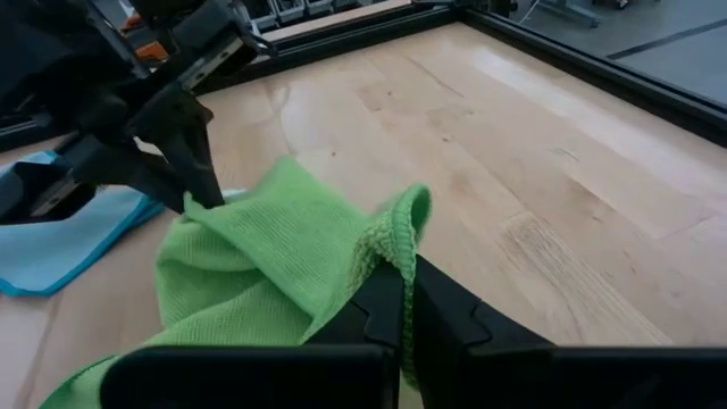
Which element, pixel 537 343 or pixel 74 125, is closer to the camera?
pixel 537 343

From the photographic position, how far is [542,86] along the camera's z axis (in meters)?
0.375

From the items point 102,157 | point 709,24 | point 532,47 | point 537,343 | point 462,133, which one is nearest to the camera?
point 537,343

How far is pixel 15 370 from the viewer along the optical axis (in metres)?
0.222

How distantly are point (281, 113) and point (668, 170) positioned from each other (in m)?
0.357

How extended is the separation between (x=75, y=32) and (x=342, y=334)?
21.8cm

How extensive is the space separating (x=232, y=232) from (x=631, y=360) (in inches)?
7.60

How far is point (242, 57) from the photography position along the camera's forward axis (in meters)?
0.249

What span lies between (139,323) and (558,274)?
0.863 ft

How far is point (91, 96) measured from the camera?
0.202 m

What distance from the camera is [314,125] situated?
0.383 metres

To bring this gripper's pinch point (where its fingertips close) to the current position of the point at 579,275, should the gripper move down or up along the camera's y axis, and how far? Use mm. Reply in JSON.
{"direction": "down", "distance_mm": 22}

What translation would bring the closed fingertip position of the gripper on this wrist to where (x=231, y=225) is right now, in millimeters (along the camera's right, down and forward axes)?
(-85, -8, 94)

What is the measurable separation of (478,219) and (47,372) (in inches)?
11.29

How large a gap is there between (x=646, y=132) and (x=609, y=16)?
2801 mm

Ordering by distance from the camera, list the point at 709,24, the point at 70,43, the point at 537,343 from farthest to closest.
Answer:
the point at 709,24
the point at 70,43
the point at 537,343

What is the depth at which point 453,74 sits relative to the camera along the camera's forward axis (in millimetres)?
422

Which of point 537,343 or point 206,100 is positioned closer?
point 537,343

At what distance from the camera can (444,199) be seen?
277mm

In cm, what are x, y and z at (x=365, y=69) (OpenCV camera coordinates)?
(-0.1, -17.3, 46.4)

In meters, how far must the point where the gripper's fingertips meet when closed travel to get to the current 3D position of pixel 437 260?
0.135

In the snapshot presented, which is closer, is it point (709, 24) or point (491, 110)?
point (491, 110)

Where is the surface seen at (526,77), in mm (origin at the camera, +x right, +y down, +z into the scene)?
(173, -139, 393)

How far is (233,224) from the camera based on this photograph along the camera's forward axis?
0.204 m

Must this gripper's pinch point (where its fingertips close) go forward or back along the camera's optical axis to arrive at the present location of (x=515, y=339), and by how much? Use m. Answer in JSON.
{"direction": "back", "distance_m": 0.050}

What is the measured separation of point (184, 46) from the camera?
0.675 ft

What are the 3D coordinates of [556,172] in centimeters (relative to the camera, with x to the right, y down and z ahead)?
(14.6, -2.7, 28.1)
